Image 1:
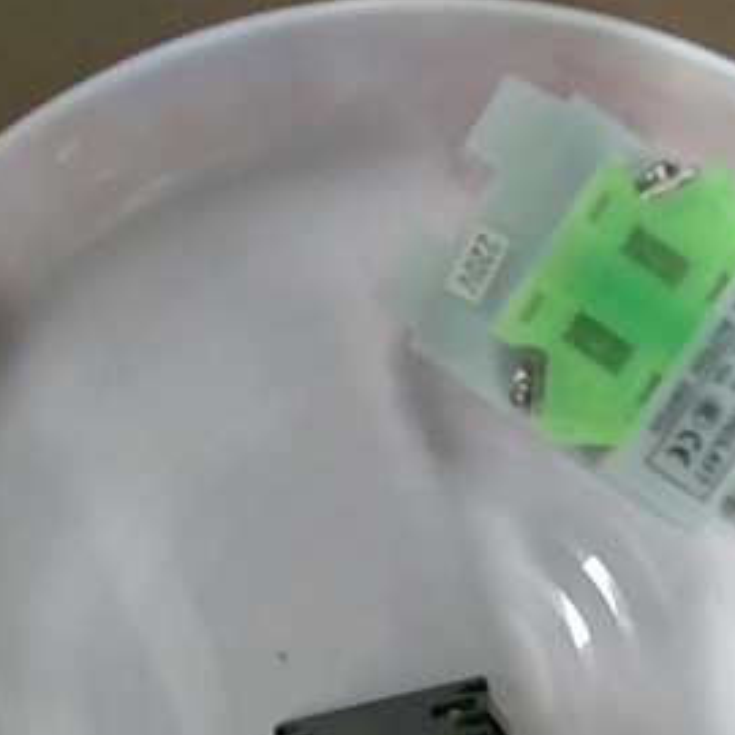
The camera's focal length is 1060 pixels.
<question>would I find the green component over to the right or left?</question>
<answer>Right.</answer>
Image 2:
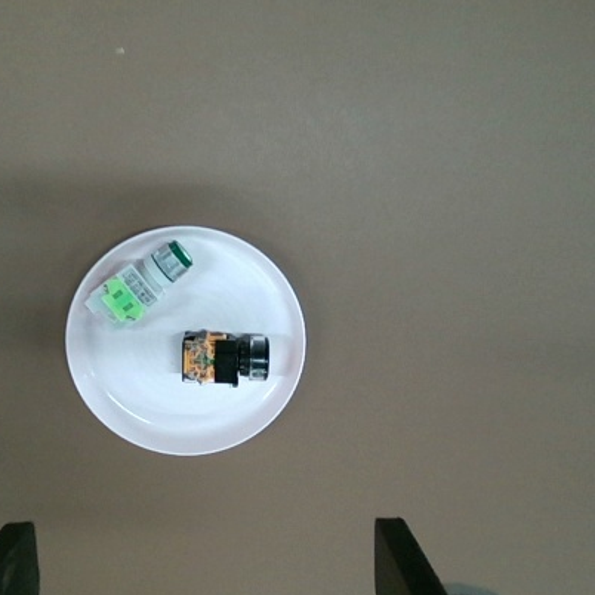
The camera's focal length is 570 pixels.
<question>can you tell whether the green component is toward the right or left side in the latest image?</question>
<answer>Left.</answer>
